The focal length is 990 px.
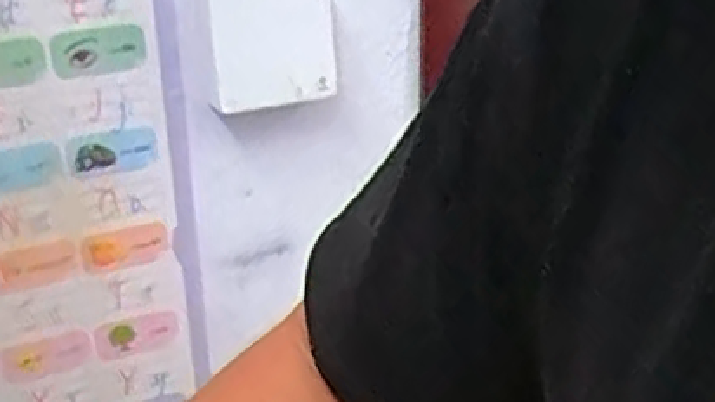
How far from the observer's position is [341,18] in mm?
690

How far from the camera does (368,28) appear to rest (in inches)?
28.00

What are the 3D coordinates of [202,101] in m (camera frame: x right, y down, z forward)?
(-0.108, -0.070, 0.689)

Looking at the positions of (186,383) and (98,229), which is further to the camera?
(186,383)

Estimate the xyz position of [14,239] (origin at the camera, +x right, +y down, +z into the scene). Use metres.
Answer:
(-0.233, 0.027, 0.667)

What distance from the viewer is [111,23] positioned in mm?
656

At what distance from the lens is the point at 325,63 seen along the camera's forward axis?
687 mm

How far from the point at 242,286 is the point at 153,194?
0.099 m

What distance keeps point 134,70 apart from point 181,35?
4.0 cm

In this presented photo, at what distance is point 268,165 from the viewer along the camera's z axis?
2.322 ft

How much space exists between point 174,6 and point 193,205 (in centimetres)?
14.1

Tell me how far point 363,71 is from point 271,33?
0.081 m

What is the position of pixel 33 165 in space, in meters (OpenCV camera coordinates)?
(-0.216, -0.024, 0.656)

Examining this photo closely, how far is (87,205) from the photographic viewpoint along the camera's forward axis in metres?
0.685

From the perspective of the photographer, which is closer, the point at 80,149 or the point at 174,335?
the point at 80,149

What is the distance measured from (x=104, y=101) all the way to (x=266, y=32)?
11.8 centimetres

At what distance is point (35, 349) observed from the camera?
2.281ft

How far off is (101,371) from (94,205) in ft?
0.422

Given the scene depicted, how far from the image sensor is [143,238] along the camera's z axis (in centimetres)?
70.7

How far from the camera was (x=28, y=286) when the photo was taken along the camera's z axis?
683 mm

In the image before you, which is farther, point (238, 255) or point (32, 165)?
point (238, 255)
